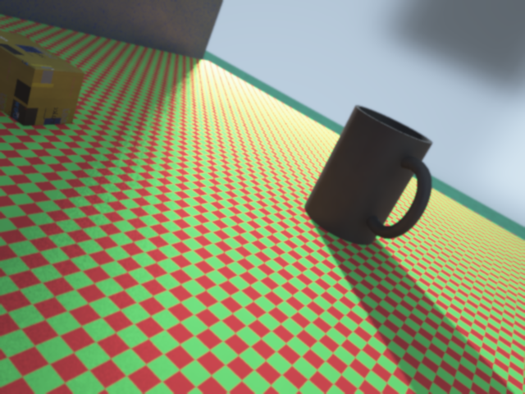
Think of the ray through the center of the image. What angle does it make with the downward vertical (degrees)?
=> 68
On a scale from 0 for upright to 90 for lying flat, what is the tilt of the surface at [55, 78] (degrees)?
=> 0
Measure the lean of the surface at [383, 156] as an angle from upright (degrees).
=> 0
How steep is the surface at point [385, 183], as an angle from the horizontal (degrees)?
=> 90
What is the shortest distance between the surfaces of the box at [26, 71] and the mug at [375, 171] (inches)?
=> 7.7
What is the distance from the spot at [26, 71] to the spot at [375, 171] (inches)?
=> 9.8
